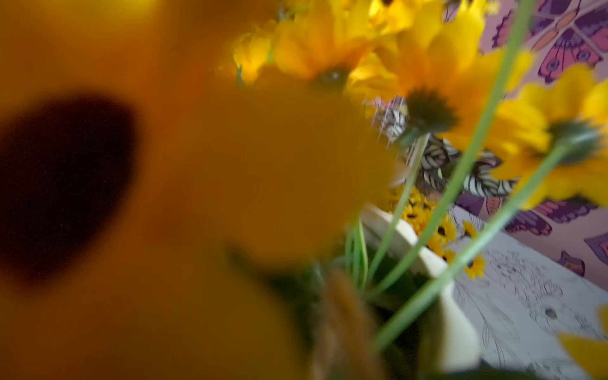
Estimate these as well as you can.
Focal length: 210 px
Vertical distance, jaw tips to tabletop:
9.9 inches
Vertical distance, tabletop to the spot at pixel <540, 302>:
0.0 inches
